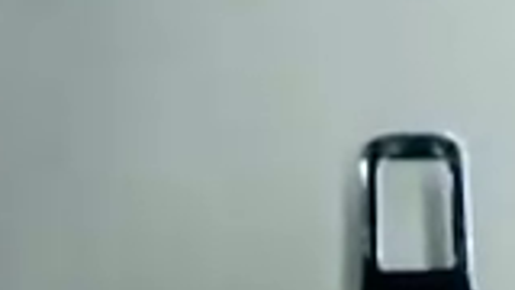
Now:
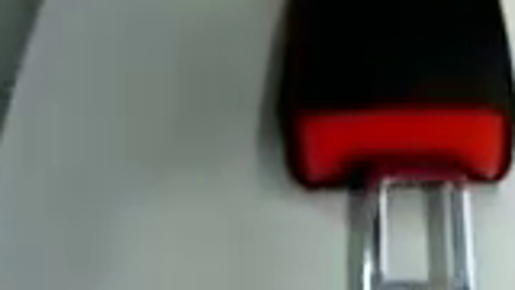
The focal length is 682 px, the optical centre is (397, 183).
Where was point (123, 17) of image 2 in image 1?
out of view
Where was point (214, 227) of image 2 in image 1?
out of view
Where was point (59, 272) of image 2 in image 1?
out of view
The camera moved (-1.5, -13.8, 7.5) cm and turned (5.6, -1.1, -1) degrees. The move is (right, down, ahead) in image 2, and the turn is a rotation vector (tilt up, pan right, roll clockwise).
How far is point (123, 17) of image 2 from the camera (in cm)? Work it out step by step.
In image 1: out of view, so can't triangulate
Depth: about 18.8 cm
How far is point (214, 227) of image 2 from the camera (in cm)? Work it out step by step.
In image 1: out of view, so can't triangulate
Depth: about 15.4 cm
